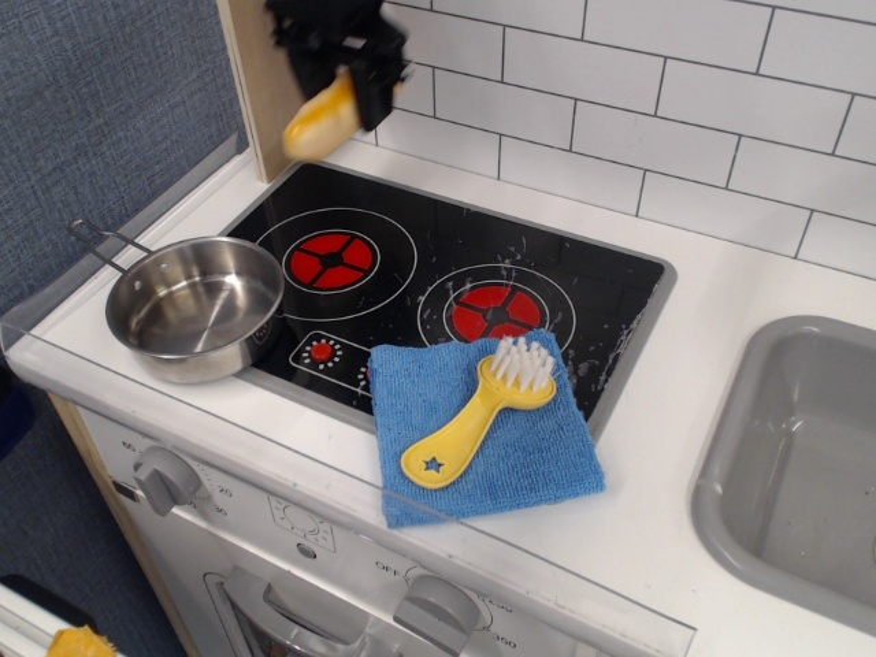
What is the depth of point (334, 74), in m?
0.54
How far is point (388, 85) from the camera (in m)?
0.51
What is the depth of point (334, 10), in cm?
47.0
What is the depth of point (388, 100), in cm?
52.3
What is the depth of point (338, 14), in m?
0.47
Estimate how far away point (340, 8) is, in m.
0.47
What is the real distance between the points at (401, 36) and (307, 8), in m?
0.06
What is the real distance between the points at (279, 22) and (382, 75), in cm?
8.2
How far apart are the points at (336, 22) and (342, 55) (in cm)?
2.6
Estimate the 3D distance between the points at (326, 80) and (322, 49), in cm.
3.1
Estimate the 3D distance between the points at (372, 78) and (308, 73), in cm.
5.3
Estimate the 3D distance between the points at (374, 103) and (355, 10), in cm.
5.3
